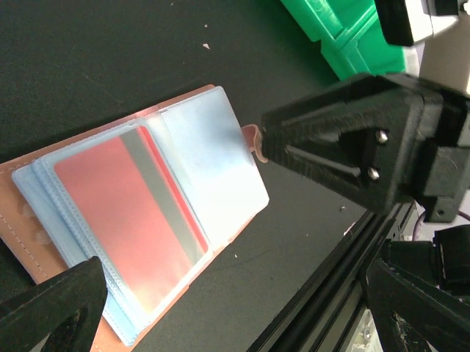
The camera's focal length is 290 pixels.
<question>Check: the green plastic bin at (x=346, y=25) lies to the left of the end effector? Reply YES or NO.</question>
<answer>NO</answer>
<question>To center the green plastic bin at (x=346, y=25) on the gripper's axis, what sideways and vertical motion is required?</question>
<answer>126mm right; 89mm up</answer>
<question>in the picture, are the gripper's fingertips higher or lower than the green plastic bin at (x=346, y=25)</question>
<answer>lower</answer>
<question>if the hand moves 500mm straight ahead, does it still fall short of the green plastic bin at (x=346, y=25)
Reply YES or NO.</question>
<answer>NO</answer>
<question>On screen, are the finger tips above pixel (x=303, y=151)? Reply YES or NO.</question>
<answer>NO</answer>
